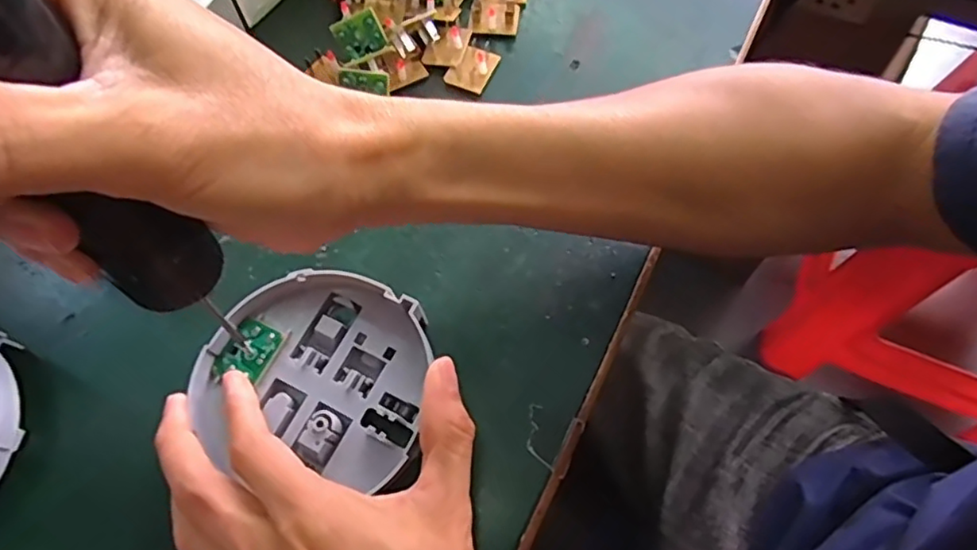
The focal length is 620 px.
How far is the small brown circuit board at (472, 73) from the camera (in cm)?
36.0
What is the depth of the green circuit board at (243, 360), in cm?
28.2
